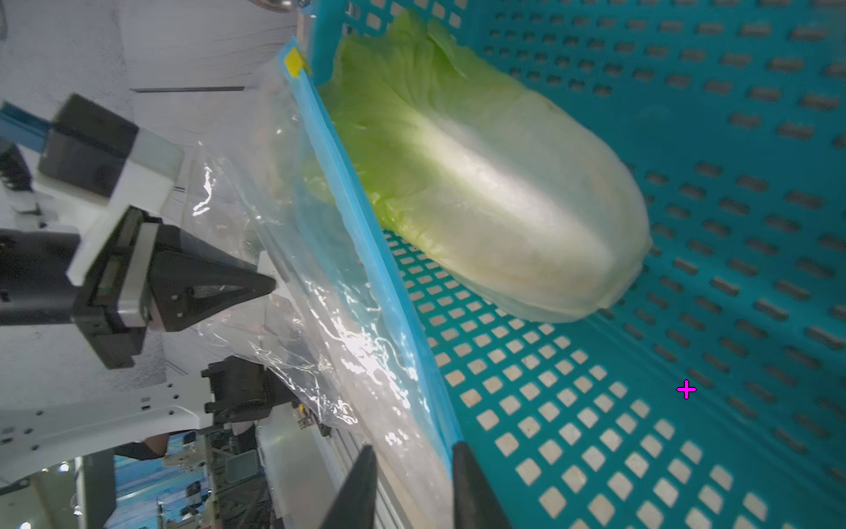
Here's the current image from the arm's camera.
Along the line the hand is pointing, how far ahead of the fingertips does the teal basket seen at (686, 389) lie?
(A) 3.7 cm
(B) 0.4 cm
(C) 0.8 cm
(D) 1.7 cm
(A)
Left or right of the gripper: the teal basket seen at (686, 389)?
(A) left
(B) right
(B)
